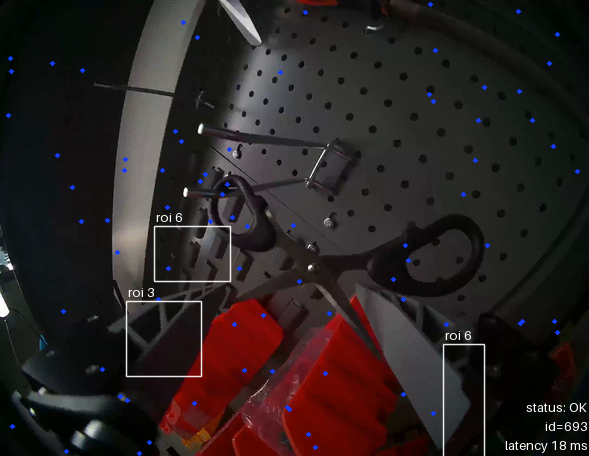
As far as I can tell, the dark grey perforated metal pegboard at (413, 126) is 6.8 inches from the camera.
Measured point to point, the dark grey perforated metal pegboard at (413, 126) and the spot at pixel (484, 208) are 3.5 inches apart.
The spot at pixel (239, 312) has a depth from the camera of 10.9 inches.
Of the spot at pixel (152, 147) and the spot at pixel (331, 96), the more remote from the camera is the spot at pixel (152, 147).
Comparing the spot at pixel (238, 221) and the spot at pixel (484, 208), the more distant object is the spot at pixel (238, 221).
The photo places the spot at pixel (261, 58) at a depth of 9.3 inches.
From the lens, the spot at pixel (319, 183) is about 8.9 inches away.
